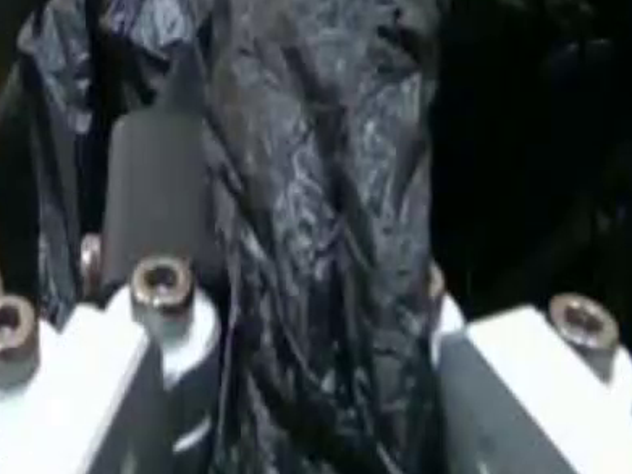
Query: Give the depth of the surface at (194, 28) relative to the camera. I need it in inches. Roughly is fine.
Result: Approx. 5 inches
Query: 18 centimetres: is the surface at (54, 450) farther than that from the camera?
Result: No
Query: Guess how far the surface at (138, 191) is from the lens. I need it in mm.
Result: Approx. 106 millimetres
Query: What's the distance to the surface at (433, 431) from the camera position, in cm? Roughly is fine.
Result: Approx. 9 centimetres
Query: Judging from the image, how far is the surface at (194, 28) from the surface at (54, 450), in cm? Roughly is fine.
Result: Approx. 7 centimetres
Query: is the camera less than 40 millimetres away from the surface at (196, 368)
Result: No
